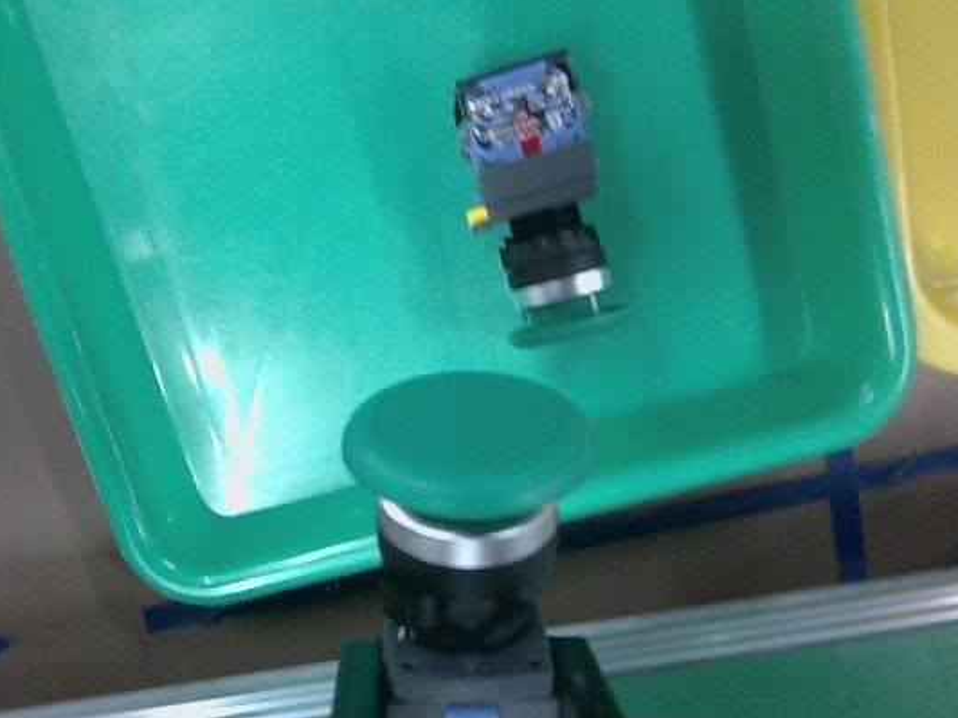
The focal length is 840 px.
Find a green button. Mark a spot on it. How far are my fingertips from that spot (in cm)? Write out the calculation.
Where the fingertips would meet: at (463, 690), depth ~ 16.0 cm
Green button: at (460, 447), depth ~ 13.4 cm
Forward = object depth - fingertip depth = 13.4 - 16.0 = -2.6 cm
Right of the fingertips ~ -0.2 cm
Down from the fingertips ~ -4.8 cm
Total distance = sqrt(forward**2 + right**2 + down**2) = sqrt((-2.6)**2 + (-0.2)**2 + (-4.8)**2) = 5.5 cm
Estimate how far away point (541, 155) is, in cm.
23.3
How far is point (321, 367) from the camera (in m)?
0.278
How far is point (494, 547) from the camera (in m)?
0.128
